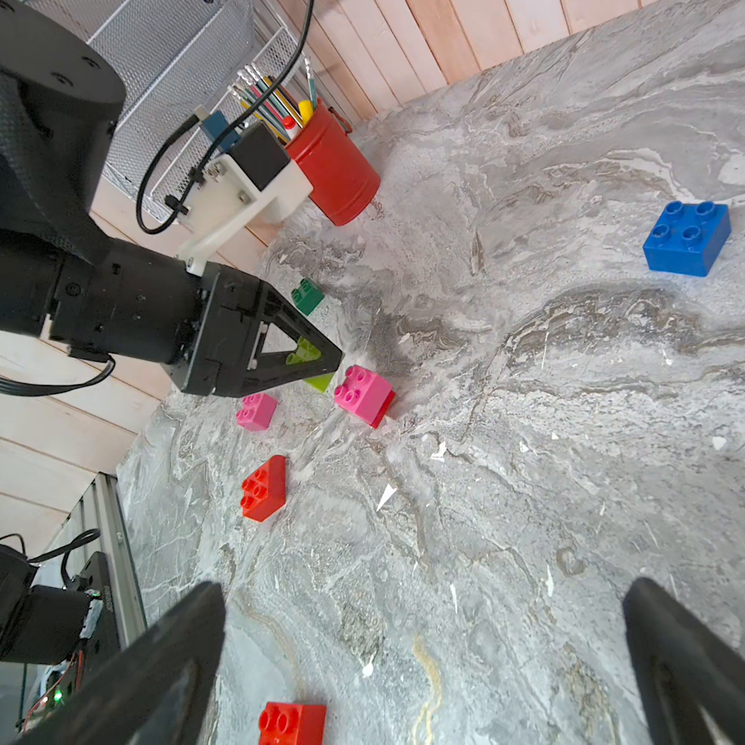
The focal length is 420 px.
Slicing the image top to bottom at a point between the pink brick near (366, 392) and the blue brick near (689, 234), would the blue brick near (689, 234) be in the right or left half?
Right.

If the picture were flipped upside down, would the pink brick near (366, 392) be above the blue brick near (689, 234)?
Yes.

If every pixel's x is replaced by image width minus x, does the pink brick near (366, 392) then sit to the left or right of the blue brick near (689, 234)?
Right.

